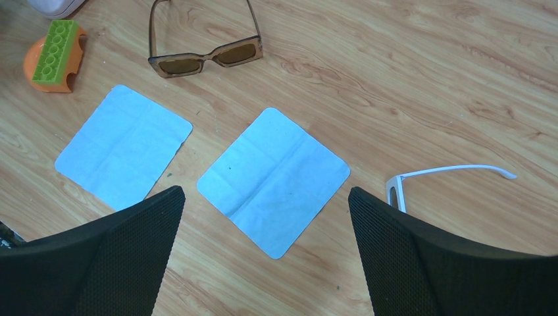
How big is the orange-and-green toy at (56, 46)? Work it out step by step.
True size ≈ 10.2 cm
Edges: (43, 90), (65, 20)
Apparent size = √((65 − 43)² + (90 − 20)²) = 73 px
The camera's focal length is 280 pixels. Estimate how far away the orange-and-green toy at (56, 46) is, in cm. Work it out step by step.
Distance = focal length × true size ÷ apparent size = 280 × 10.2 ÷ 73 = 39.1 cm
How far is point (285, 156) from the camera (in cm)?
34.6
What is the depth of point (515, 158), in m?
0.33
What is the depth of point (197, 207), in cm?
33.5
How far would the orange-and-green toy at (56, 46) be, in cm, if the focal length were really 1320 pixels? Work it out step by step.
Distance = focal length × true size ÷ apparent size = 1320 × 10.2 ÷ 73 = 184.4 cm
